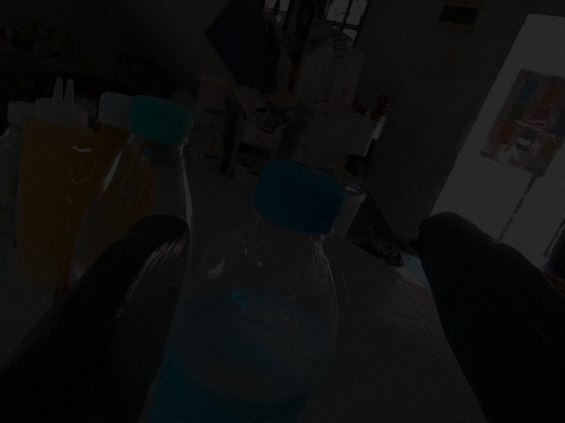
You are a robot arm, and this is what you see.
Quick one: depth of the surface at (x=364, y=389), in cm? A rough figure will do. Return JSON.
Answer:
{"value_cm": 34}
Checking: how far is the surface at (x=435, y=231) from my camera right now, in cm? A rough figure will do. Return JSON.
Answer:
{"value_cm": 9}
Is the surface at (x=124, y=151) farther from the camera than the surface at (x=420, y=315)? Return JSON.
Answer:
{"value": false}
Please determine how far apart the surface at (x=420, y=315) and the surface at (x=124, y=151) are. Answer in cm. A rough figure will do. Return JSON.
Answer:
{"value_cm": 48}
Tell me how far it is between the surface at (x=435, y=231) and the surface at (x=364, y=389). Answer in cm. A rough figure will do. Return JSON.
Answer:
{"value_cm": 30}
